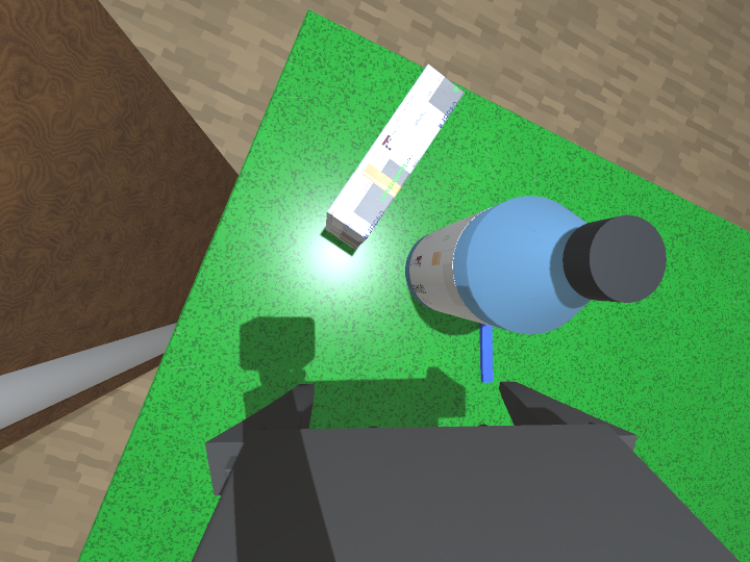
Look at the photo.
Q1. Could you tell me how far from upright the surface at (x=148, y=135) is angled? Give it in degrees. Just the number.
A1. 0

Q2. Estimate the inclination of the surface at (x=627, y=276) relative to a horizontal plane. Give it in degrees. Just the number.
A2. 0

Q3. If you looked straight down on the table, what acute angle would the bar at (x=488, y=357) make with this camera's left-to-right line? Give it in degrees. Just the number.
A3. 89

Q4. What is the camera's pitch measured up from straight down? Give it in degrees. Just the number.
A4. 9

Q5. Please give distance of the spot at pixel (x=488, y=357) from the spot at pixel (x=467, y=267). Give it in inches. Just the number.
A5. 6.2

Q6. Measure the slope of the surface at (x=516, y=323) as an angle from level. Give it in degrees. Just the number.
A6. 59

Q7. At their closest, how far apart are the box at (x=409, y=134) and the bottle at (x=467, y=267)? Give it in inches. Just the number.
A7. 1.5

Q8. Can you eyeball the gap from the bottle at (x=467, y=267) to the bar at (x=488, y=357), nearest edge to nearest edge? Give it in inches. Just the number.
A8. 0.2

